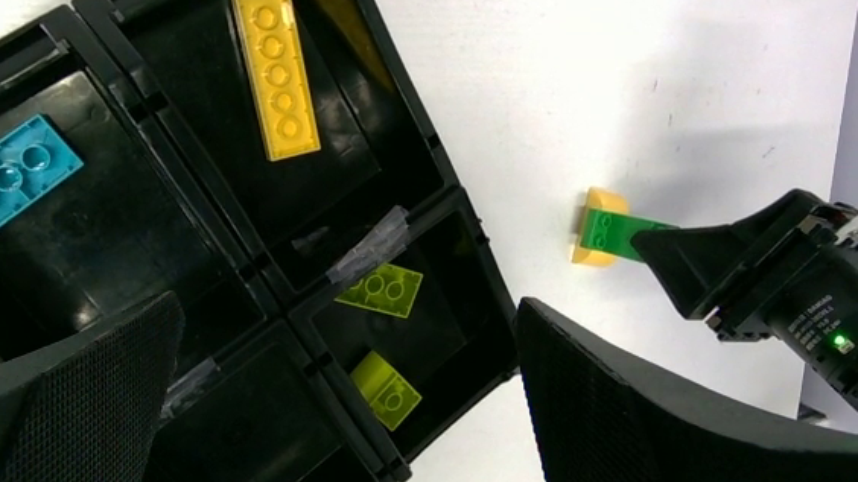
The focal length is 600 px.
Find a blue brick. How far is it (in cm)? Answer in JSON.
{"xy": [31, 160], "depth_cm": 29.2}
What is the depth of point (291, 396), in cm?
39.4
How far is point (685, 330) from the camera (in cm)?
56.9
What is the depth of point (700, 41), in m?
0.503
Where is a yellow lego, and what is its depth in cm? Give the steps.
Location: (265, 8)
Opposite edges: (250, 76), (304, 65)
Size in the image = √((304 − 250)² + (76 − 65)²) = 55 px
Real size ≈ 3.2 cm
Depth = focal length × real size / size in the image = 600 × 3.2 / 55 = 34.9 cm
